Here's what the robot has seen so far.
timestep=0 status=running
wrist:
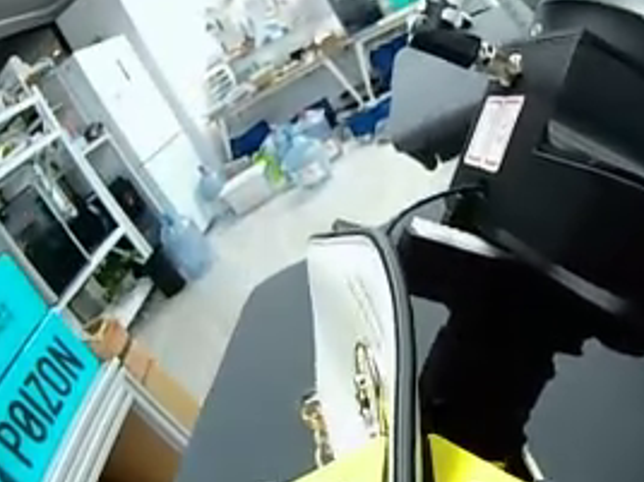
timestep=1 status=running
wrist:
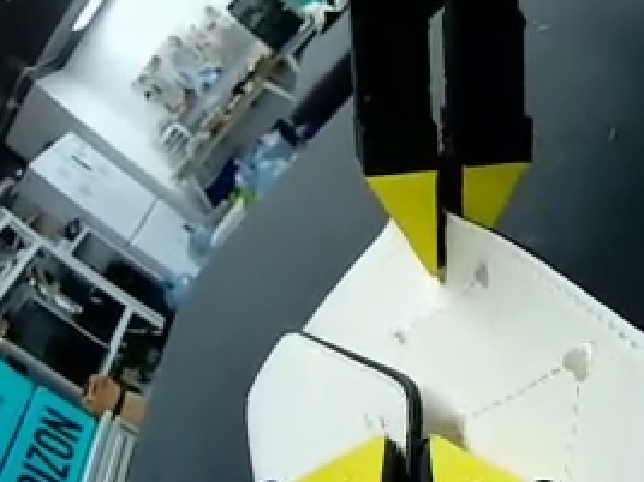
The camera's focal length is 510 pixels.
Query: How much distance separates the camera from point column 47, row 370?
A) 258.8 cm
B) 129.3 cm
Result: A
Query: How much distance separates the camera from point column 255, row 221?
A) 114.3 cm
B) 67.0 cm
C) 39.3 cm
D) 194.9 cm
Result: B
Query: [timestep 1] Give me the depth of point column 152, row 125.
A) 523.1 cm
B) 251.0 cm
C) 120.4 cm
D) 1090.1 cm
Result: A
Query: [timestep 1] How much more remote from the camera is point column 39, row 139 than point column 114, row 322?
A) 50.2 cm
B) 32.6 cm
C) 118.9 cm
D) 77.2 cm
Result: C
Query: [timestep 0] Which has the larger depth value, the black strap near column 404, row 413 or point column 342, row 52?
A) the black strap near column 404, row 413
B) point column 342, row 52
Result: B
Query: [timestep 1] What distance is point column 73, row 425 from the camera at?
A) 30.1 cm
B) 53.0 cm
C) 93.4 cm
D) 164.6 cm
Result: C
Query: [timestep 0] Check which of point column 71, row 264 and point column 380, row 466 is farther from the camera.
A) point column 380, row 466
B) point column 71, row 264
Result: B
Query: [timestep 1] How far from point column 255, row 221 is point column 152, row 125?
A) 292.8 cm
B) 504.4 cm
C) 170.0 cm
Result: B
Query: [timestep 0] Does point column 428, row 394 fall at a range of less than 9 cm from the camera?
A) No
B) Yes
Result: A
